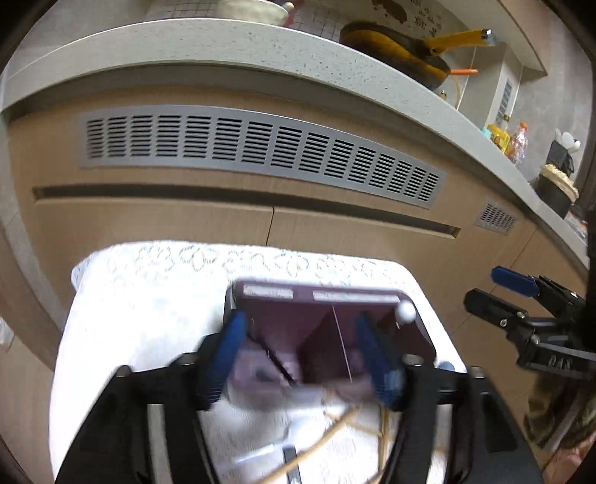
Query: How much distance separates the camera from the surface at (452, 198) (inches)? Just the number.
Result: 15.4
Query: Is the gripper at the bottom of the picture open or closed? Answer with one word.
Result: Open
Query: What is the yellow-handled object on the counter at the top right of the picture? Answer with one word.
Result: Pan
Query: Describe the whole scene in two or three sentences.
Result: A black gripper with blue fingertips reaches toward a dark purple divided container on a surface covered with a white patterned cloth, with some thin sticks and utensils lying nearby. Behind it are light wood cabinets with a long grey vent beneath a pale speckled countertop. A pan with a yellow handle and some bottles sit on the counter, and part of another black gripper-like device shows at the right.
